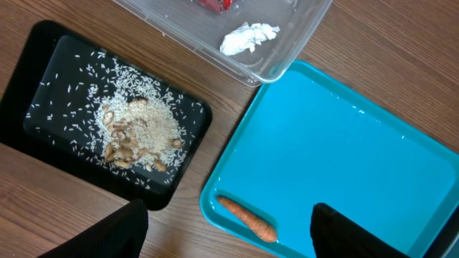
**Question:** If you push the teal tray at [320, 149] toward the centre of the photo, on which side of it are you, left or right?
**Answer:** Right.

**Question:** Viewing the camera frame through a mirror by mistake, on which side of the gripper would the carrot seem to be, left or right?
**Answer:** Left.

